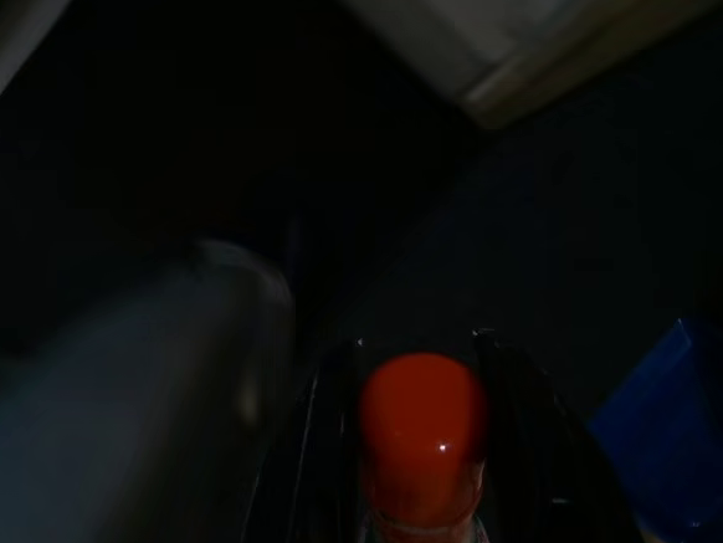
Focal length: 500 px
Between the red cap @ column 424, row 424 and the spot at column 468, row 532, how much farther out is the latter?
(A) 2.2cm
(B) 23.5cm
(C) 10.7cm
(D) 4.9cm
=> A
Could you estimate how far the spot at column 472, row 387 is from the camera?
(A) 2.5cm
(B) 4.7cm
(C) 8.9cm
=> C
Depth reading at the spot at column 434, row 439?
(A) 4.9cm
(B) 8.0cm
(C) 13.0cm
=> B
